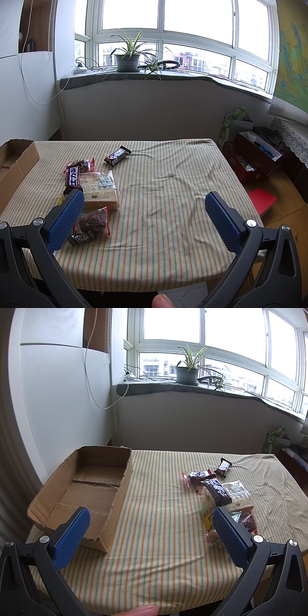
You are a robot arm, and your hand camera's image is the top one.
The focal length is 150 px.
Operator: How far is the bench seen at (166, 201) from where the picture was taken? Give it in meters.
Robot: The camera is 0.298 meters from the bench seen at (166, 201).
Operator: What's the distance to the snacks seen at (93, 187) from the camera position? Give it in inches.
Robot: Close to 10.5 inches.
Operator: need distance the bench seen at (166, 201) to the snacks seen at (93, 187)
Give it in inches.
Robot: Around 6.1 inches, point to point.
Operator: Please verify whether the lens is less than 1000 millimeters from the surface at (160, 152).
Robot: Yes
